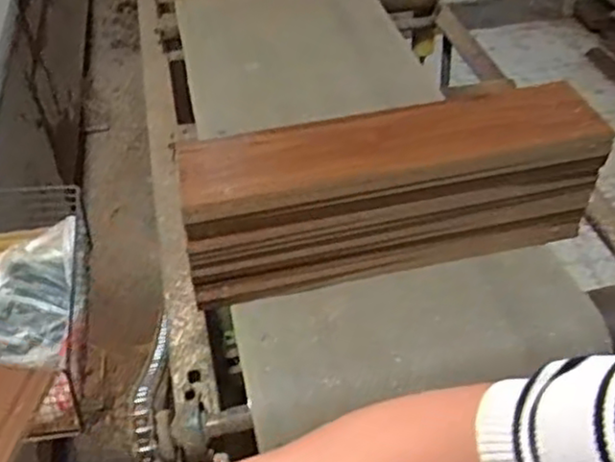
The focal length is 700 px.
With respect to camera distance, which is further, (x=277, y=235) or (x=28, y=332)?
(x=277, y=235)

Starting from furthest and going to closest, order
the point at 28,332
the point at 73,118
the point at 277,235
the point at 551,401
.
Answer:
1. the point at 73,118
2. the point at 277,235
3. the point at 28,332
4. the point at 551,401

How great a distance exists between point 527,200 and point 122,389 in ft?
3.608

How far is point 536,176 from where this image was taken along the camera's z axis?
2.631ft

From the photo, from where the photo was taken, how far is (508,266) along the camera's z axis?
0.861 m

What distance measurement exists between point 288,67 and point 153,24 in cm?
49.1

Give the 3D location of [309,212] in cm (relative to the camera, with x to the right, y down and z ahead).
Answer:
(0.2, -1.9, 75.6)

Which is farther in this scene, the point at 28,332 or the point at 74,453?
the point at 74,453

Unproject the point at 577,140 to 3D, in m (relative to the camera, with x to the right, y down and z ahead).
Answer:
(0.301, -0.101, 0.786)

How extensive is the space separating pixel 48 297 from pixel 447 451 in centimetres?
48.0

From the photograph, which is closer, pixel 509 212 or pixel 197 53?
pixel 509 212

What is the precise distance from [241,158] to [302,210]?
9.6 centimetres

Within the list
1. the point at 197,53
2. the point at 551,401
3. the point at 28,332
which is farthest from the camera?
the point at 197,53

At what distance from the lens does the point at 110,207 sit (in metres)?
2.088

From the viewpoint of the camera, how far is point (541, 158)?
2.573ft

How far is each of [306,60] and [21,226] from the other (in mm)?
723

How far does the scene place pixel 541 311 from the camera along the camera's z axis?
79.5 cm

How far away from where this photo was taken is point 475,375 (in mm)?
749

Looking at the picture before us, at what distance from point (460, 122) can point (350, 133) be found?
131mm

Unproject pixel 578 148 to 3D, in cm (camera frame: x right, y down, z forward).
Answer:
(30.4, -9.3, 78.9)

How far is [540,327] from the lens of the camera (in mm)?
776

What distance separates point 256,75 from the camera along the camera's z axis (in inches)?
51.67

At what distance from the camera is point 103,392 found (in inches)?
60.85
